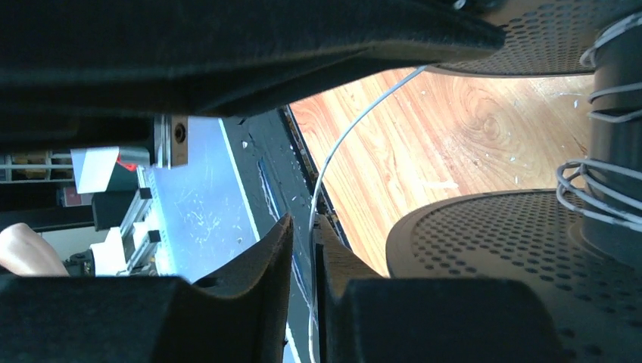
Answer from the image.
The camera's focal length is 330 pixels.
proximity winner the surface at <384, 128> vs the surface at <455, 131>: The surface at <455, 131>
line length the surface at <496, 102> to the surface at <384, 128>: 9.2 centimeters
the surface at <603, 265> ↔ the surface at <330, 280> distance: 7.2 centimeters
